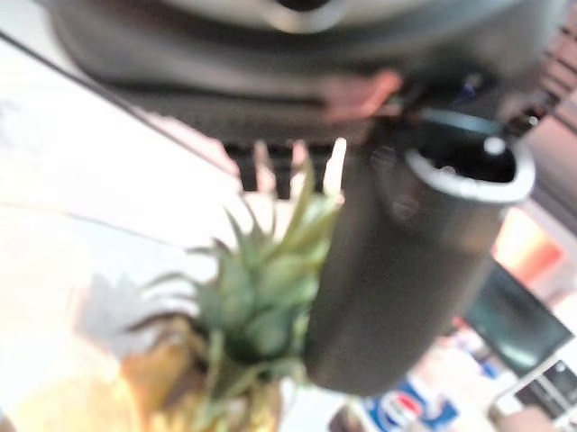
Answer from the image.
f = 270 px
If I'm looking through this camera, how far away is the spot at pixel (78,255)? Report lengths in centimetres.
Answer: It's roughly 26.0 cm from the lens.
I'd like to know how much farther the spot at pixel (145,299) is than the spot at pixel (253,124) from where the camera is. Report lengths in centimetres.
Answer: The spot at pixel (145,299) is 22.1 cm farther back.
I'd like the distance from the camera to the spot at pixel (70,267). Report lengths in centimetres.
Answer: About 24.5 cm from the camera.
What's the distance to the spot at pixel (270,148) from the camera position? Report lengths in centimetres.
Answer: I'd estimate 9.6 cm.
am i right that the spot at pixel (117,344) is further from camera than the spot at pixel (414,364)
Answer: Yes.
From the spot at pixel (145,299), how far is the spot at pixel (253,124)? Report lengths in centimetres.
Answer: I'd say 28.5 cm.
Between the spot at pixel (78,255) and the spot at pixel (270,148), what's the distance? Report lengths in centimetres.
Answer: Roughly 26.4 cm in a straight line.
